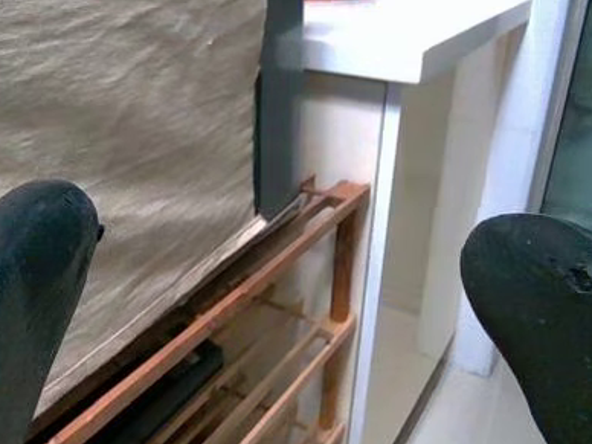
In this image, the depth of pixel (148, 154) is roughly 15.2 inches.
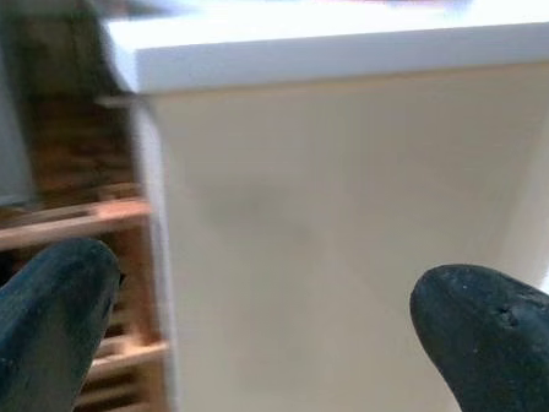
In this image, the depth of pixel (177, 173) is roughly 16.5 inches.
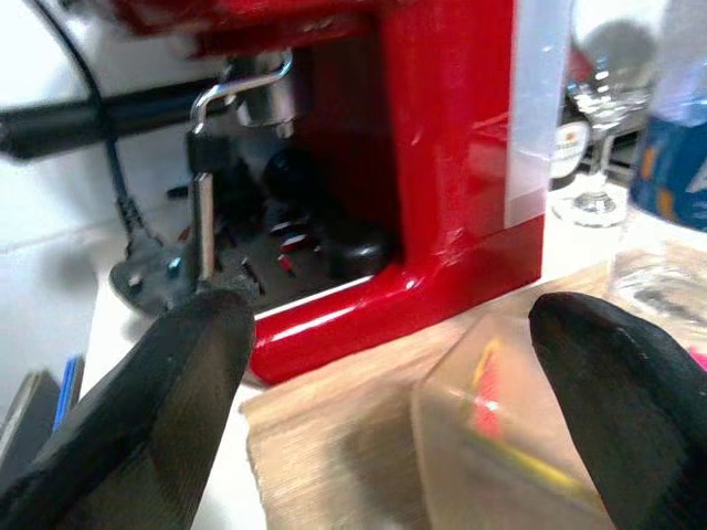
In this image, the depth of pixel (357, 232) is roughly 10.8 inches.
